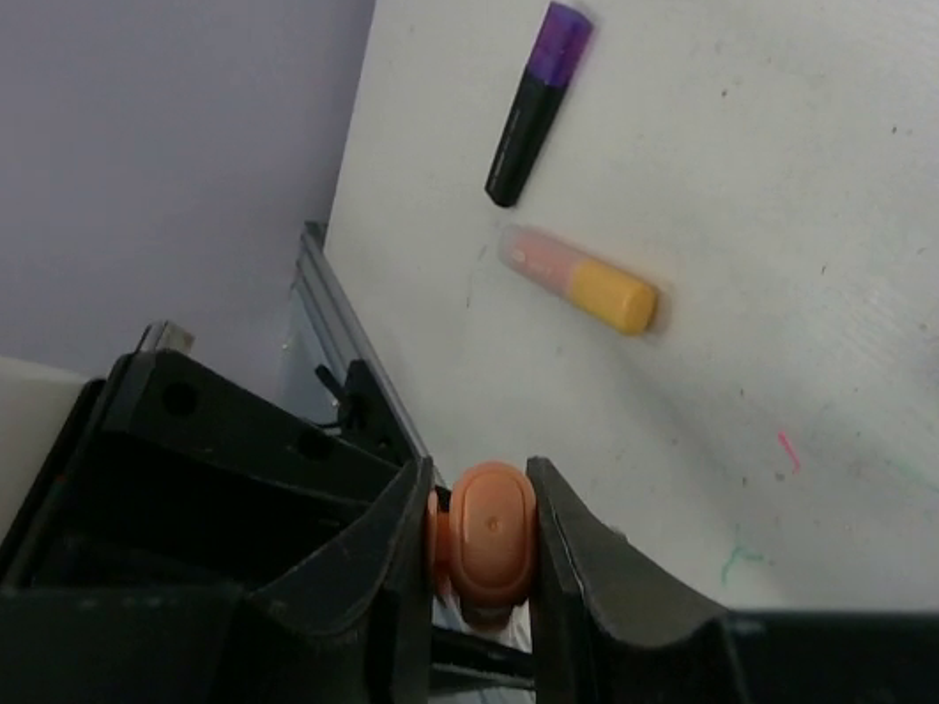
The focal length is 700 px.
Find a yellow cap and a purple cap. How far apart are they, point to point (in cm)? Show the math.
Yellow cap: pixel (580, 278), depth: about 31.4 cm
Purple cap: pixel (561, 43), depth: about 32.8 cm
Gap in the image plane: about 11.3 cm
Depth gap = 32.8 - 31.4 = 1.4 cm
Distance = sqrt(gap in the image plane^2 + depth gap^2) = sqrt(11.3^2 + 1.4^2) = 11.4 cm
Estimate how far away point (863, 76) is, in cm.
21.7
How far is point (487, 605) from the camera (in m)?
0.107
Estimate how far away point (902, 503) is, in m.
0.210
